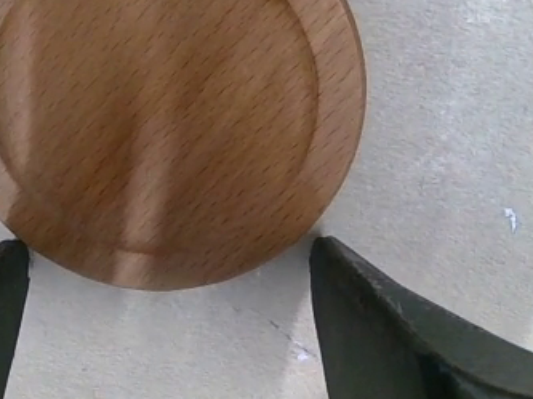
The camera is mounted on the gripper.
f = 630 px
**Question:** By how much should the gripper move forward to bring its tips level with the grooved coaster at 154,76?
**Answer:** About 1.8 cm.

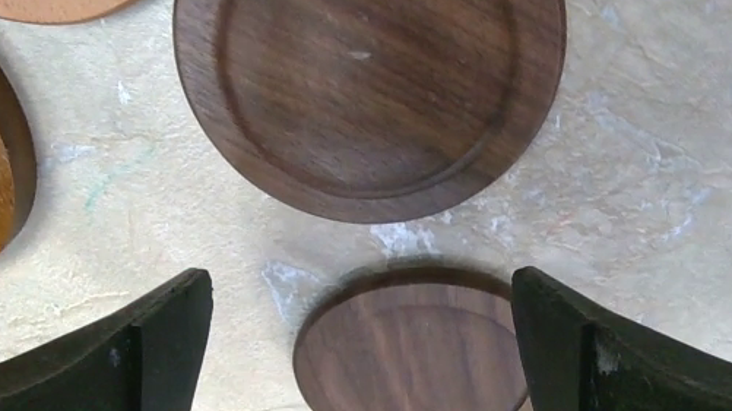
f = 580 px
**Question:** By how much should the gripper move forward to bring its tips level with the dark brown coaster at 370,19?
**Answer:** About 3.2 cm.

